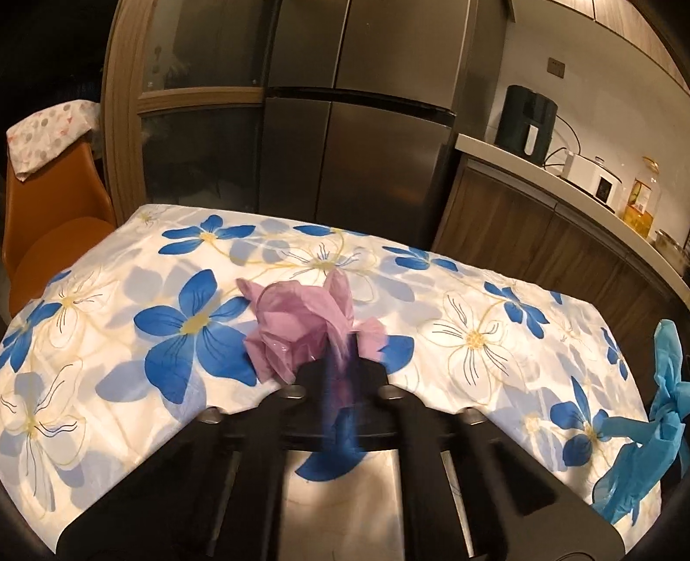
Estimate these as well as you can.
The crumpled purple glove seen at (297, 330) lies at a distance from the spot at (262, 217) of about 22.9 centimetres.
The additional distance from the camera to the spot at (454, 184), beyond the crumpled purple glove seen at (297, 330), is 58.3 centimetres.
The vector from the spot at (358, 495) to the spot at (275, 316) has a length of 9.9 centimetres.
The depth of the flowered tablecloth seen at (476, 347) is 18.7 centimetres.
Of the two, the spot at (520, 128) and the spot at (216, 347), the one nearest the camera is the spot at (216, 347).
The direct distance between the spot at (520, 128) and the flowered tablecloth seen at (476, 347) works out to 94.3 centimetres.
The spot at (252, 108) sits 86.1 centimetres from the camera.
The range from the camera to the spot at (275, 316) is 12.6 centimetres.
